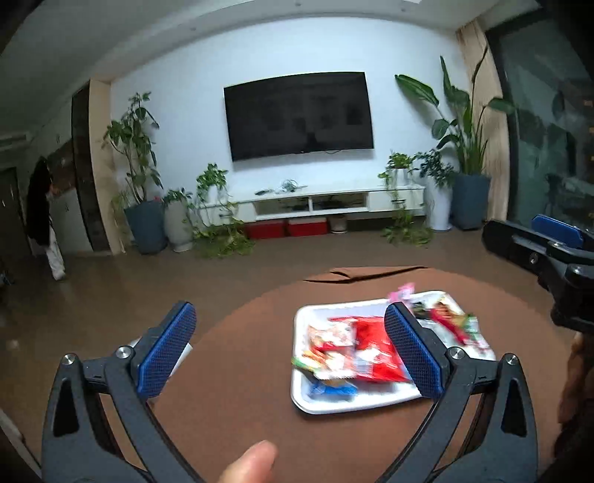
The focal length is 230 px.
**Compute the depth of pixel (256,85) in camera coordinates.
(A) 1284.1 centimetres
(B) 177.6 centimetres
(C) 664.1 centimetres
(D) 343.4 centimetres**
(B)

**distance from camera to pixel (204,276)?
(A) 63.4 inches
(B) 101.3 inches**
(A)

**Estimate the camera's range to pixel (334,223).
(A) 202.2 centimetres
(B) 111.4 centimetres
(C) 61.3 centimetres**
(A)

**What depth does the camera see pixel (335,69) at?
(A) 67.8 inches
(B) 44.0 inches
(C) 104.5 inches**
(A)

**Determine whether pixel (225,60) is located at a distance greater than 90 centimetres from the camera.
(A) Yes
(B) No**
(A)

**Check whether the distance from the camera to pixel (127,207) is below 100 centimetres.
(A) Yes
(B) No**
(B)

